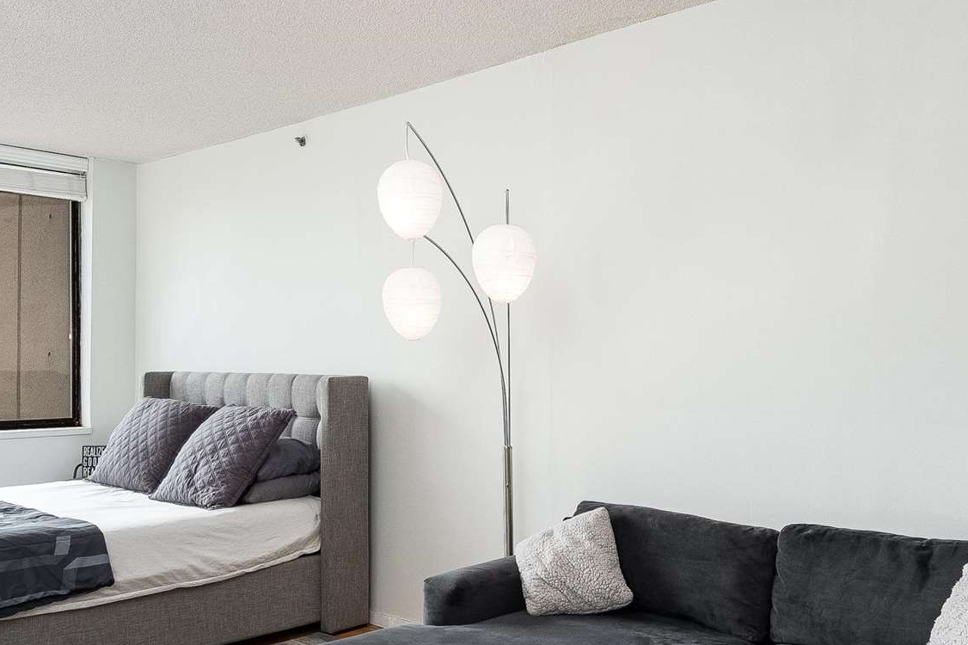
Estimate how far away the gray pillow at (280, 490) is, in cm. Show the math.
Edges: (242, 495), (320, 485)
Physical span ≈ 35.9 cm
Span in the image = √((320 − 242)² + (495 − 485)²) = 79 px
Focal length ≈ 980 px
Distance from the camera = focal length × physical span ÷ span in the image = 980 × 35.9 ÷ 79 = 445.3 cm
